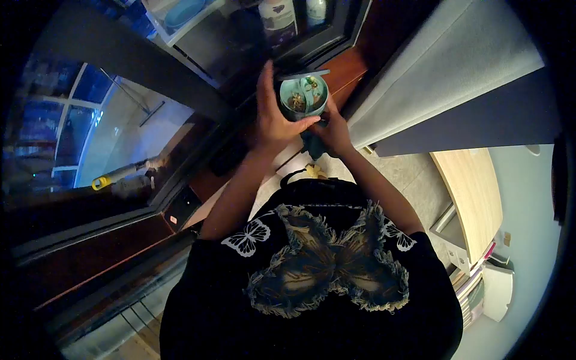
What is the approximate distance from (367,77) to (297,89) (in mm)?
322

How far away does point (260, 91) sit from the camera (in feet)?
0.964

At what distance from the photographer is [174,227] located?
515mm

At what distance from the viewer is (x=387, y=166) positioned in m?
1.331

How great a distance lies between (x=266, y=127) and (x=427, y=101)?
0.334m

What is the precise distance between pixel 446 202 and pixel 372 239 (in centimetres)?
179.5

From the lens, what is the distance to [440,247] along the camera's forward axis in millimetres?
1329

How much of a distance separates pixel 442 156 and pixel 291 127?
2.863ft

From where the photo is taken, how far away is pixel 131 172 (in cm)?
41.4

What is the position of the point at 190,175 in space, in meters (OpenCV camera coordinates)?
(-0.261, -0.010, 0.465)

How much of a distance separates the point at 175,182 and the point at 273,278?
16.78 inches

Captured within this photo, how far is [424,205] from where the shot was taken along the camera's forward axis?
4.310 feet

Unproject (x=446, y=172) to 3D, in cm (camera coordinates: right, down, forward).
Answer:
(85.5, -3.1, 69.4)

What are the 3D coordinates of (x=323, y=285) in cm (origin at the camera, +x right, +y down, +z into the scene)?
(4.0, 11.0, 16.4)

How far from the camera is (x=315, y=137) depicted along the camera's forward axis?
434 millimetres

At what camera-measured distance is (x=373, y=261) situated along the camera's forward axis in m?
0.175

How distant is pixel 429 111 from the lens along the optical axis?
0.952 ft
